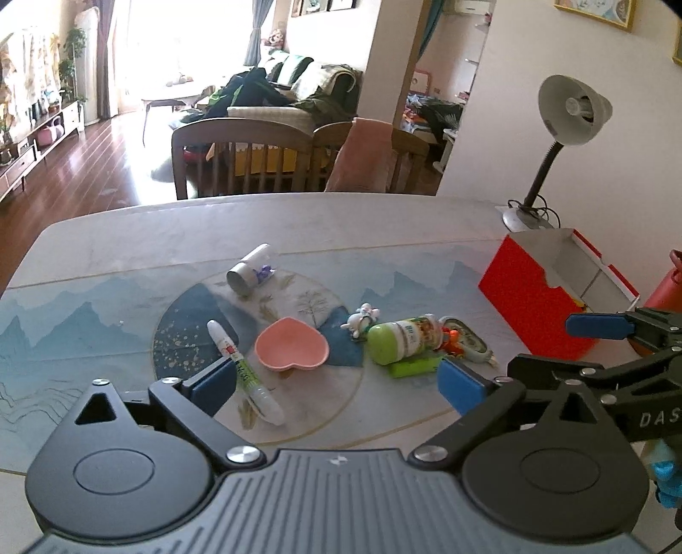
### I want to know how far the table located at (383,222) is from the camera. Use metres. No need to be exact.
Roughly 0.57 metres.

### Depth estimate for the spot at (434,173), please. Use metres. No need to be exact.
3.03 metres or so.

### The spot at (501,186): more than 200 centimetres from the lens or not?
nope

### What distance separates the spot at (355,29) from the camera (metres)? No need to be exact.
It's roughly 1.67 metres from the lens.

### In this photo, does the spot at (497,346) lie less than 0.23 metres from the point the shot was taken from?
nope

